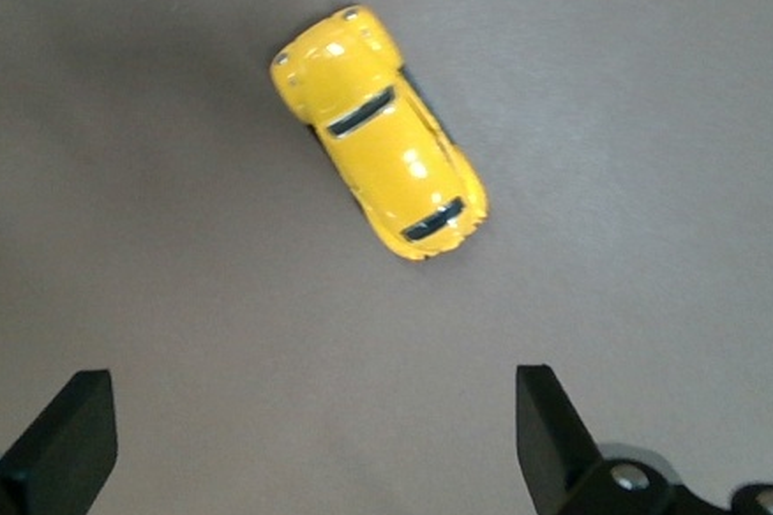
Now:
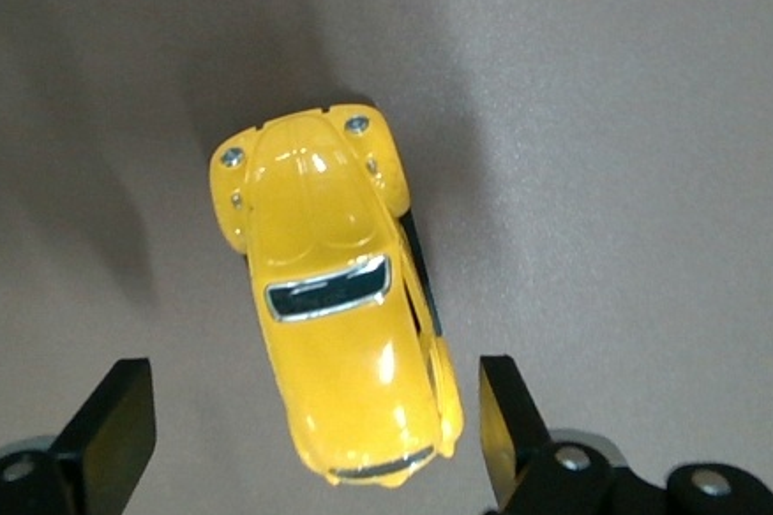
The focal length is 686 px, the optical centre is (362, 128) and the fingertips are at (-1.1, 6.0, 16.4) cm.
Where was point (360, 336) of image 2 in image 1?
[388, 133]
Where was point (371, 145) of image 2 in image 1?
[363, 26]
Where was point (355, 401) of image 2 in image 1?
[399, 175]
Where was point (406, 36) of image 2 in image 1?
out of view
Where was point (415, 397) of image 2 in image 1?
[436, 166]
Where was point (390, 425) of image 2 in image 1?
[427, 187]
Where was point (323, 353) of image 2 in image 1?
[369, 150]
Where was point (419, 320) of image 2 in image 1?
[426, 120]
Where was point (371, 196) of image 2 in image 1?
[374, 54]
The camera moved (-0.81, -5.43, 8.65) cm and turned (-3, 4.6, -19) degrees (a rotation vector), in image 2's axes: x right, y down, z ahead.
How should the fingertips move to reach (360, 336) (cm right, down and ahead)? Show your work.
Same point in image 1: (388, 133)
Lens distortion: small
Without the rotation = (388, 133) rotated by (3, -4.6, 19) degrees = (337, 97)
Disparity in y = 97 − 336 = -239 px
Pixels from centre = 97 − 128 = -31 px
Depth = (focal length × move down − pixels from centre × move ahead) ÷ disparity = (686 × (-5.43) − (-31) × 8.65) ÷ (-239) = (-3724.98 − (-268.15)) ÷ (-239) = -3456.83 ÷ (-239) = 14.5 cm
Right of the camera = (x − centre x) × depth ÷ focal length = (360 − 362) × 14.5 ÷ 686 = 0.0 cm
Down from the camera = (y − centre y) × depth ÷ focal length = (336 − 128) × 14.5 ÷ 686 = 4.4 cm
Offset = (right, down, depth) − fingertips = (0.0, 4.4, 14.5) − (-1.1, 6.0, 16.4) = (1.1, -1.6, -1.9) cm
If I closed now, would that point be between the fingertips? maybe
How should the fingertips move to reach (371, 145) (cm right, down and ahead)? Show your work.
Same point in image 1: (363, 26)
Lens distortion: small
Without the rotation = (363, 26) rotated by (3, -4.6, 19) degrees = (348, -14)
Disparity in y = -14 − 145 = -159 px
Pixels from centre = -14 − 128 = -142 px
Depth = (focal length × move down − pixels from centre × move ahead) ÷ disparity = (686 × (-5.43) − (-142) × 8.65) ÷ (-159) = (-3724.98 − (-1228.3)) ÷ (-159) = -2496.68 ÷ (-159) = 15.7 cm
Right of the camera = (x − centre x) × depth ÷ focal length = (371 − 362) × 15.7 ÷ 686 = 0.2 cm
Down from the camera = (y − centre y) × depth ÷ focal length = (145 − 128) × 15.7 ÷ 686 = 0.4 cm
Offset = (right, down, depth) − fingertips = (0.2, 0.4, 15.7) − (-1.1, 6.0, 16.4) = (1.3, -5.6, -0.7) cm
If I closed now, would that point be between the fingertips? no
